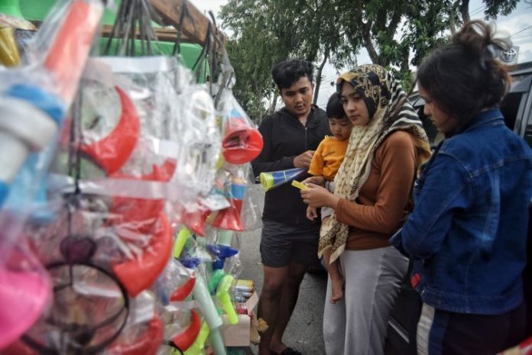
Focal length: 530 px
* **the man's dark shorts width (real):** 0.31 metres
